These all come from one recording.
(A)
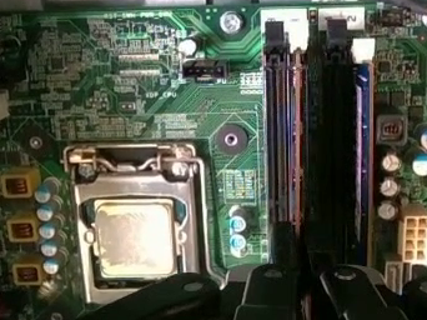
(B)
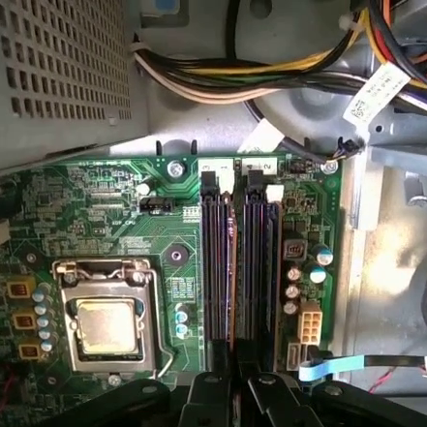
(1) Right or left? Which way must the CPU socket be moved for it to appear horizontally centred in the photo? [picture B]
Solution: right
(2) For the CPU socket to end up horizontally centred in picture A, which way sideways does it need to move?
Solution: right
